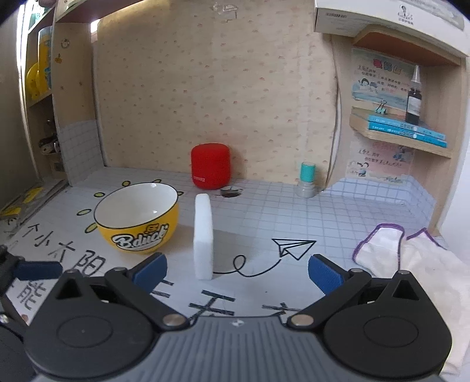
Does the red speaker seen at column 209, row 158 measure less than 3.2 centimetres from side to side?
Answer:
Nope
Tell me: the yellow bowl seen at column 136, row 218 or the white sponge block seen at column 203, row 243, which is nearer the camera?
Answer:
The white sponge block
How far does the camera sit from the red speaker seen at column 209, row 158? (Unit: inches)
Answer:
~15.9 inches
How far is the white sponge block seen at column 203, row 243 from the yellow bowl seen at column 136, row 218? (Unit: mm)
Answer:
~143 millimetres
